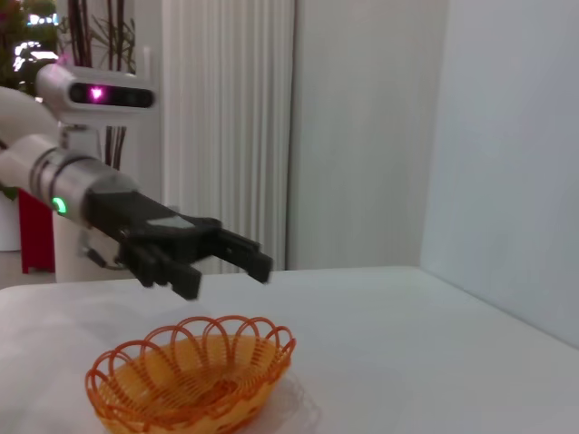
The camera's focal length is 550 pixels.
3D distance between pixel (524, 311) and pixel (191, 195) - 1.32 m
range to pixel (230, 170) - 1.81 m
which farther pixel (191, 195) vs pixel (524, 311) - Pixel (191, 195)
true distance pixel (230, 170) to pixel (275, 151) - 0.17 m
pixel (276, 141) observed depth - 1.84 m
distance camera to pixel (230, 38) - 1.72 m
measured depth of pixel (275, 151) - 1.84 m
